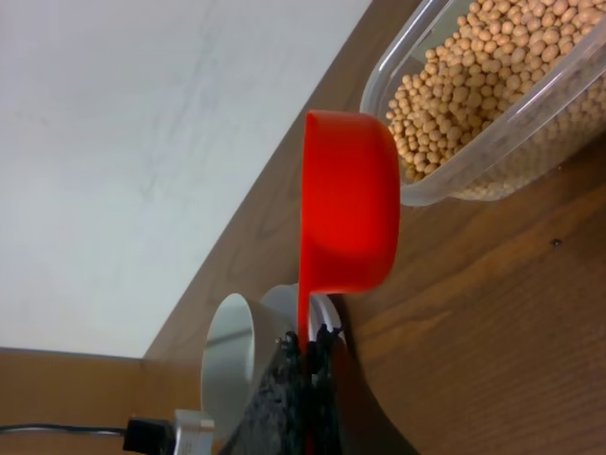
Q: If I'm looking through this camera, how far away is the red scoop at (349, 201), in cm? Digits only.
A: 9.9
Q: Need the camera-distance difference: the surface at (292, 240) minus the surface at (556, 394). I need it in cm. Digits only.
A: 28.3
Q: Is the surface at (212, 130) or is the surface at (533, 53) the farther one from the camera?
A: surface at (212, 130)
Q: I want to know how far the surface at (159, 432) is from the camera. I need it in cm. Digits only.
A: 27.1
